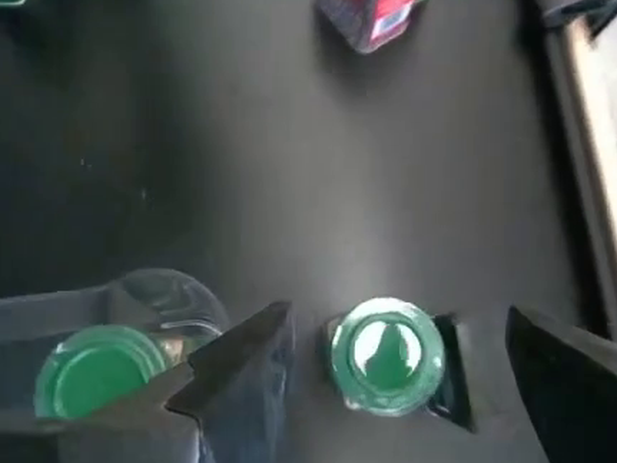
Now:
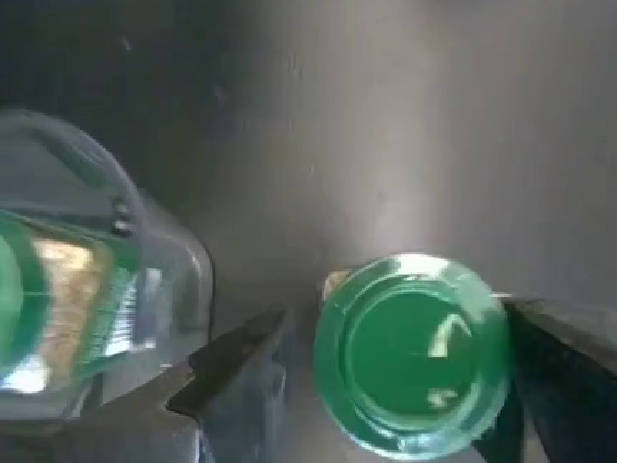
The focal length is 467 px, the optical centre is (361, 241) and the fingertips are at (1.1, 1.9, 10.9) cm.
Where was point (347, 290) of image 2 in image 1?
[342, 330]
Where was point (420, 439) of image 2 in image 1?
[399, 400]
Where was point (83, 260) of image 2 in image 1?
[180, 346]
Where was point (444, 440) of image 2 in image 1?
[412, 399]
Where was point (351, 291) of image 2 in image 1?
[345, 331]
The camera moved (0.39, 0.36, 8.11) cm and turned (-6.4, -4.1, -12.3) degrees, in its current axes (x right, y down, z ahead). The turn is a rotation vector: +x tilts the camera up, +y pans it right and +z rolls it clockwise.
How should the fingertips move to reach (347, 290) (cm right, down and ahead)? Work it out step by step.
In image 1: (342, 330)
Lens distortion: small
Without the rotation = (342, 330) rotated by (6.4, 4.1, 12.3) degrees = (363, 275)
Parallax in x = 363 - 347 = 16 px
Pixels from centre = 363 - 361 = 2 px
Depth = (focal length * move right - pixels from centre * move ahead) / parallax = (467 * 0.39 - 2 * 8.11) / 16 = (182.13 - 16.22) / 16 = 165.91 / 16 = 10.4 cm
Right of the camera = (x - centre x) * depth / focal length = (347 - 361) * 10.4 / 467 = -0.3 cm
Down from the camera = (y - centre y) * depth / focal length = (290 - 241) * 10.4 / 467 = 1.1 cm
Offset = (right, down, depth) - fingertips = (-0.3, 1.1, 10.4) - (1.1, 1.9, 10.9) = (-1.4, -0.8, -0.5) cm
If I closed now, would that point be between the fingertips? yes
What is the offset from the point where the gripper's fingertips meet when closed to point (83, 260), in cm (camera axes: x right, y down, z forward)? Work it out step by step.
In image 1: (180, 346)
Lens distortion: small
Without the rotation = (180, 346) rotated by (6.4, 4.1, 12.3) degrees = (208, 255)
Parallax in x = 208 - 83 = 125 px
Pixels from centre = 208 - 361 = -153 px
Depth = (focal length * move right - pixels from centre * move ahead) / parallax = (467 * 0.39 - (-153) * 8.11) / 125 = (182.13 - (-1240.83)) / 125 = 1422.96 / 125 = 11.4 cm
Right of the camera = (x - centre x) * depth / focal length = (83 - 361) * 11.4 / 467 = -6.8 cm
Down from the camera = (y - centre y) * depth / focal length = (260 - 241) * 11.4 / 467 = 0.5 cm
Offset = (right, down, depth) - fingertips = (-6.8, 0.5, 11.4) - (1.1, 1.9, 10.9) = (-7.9, -1.4, 0.5) cm
If I closed now, would that point be between the fingertips? no
